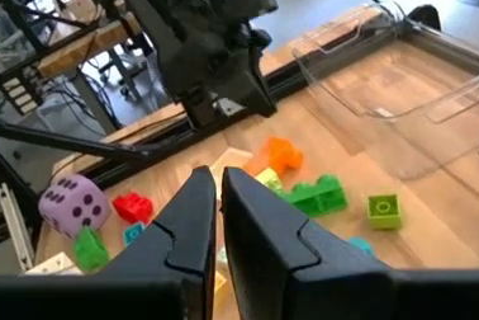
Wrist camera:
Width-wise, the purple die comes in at 108 millimetres.
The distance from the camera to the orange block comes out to 578 millimetres.
